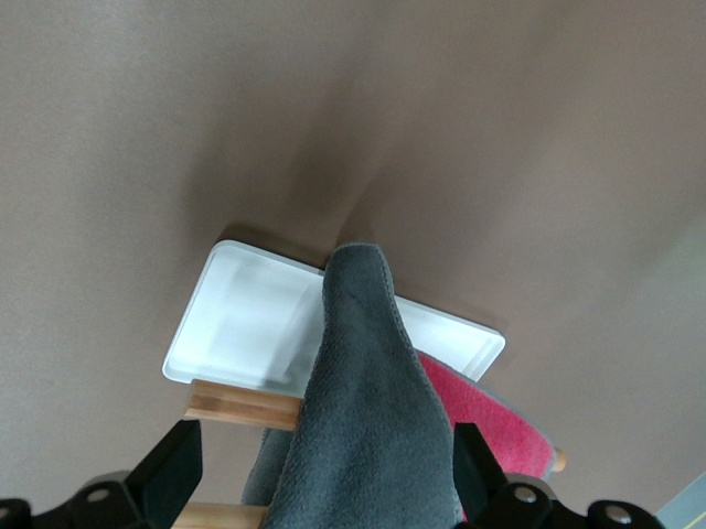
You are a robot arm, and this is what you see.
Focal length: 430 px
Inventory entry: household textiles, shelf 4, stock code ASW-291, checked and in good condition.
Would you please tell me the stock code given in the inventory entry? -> The stock code given is ASW-291.
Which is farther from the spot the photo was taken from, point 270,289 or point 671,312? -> point 671,312
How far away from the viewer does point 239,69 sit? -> about 21.2 centimetres
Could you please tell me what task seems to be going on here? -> A gripper seems to be handling cloths around a wooden rack.
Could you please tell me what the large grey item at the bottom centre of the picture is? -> It is a grey cloth that looks like a towel.
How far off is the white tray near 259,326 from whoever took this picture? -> about 28.5 centimetres
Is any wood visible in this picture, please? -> Yes, there is.
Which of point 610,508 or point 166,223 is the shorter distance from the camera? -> point 610,508
